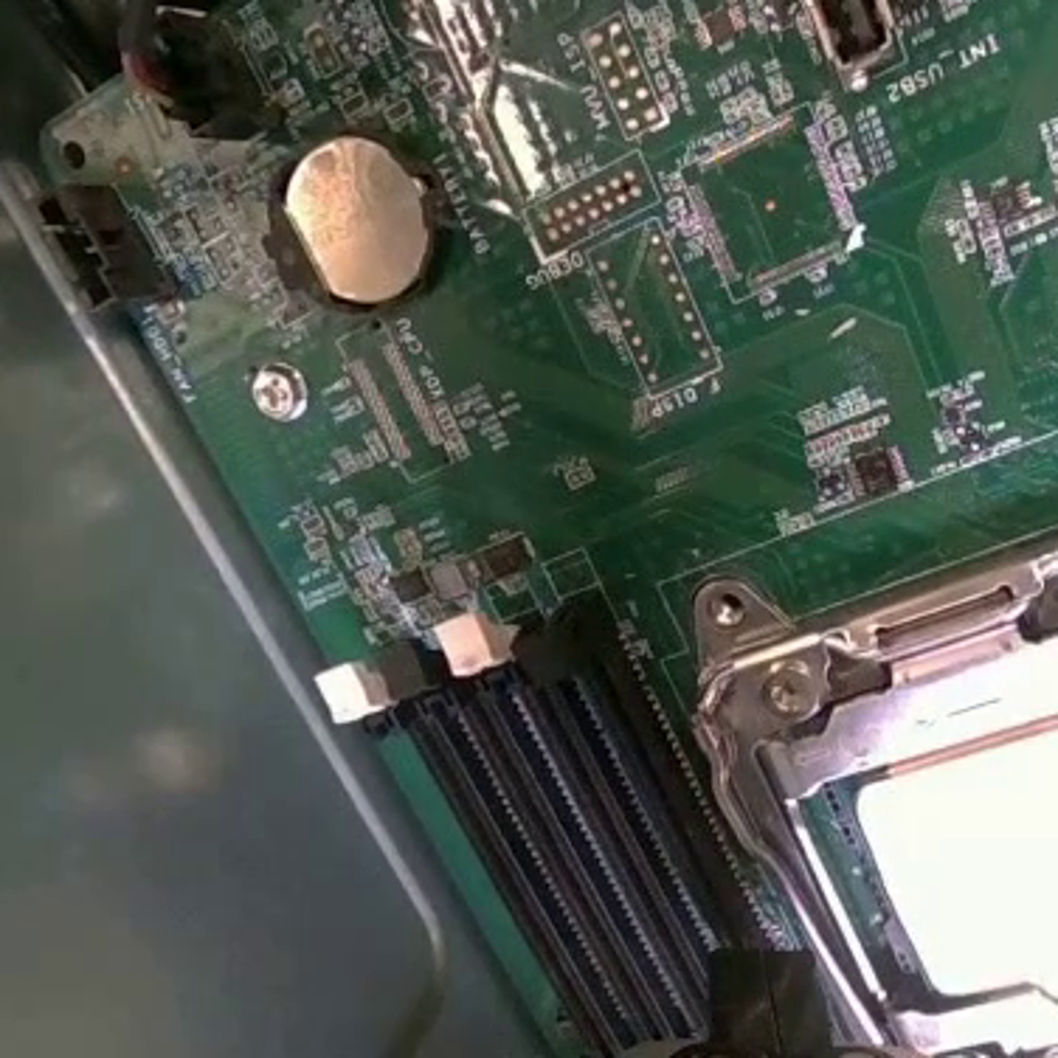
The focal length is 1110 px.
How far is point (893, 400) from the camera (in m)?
0.139
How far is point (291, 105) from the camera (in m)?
0.140
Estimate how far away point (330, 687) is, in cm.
15.1
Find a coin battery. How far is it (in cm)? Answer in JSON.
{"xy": [358, 218], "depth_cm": 13.9}
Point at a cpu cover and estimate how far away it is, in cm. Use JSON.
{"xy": [980, 637], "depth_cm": 14.3}
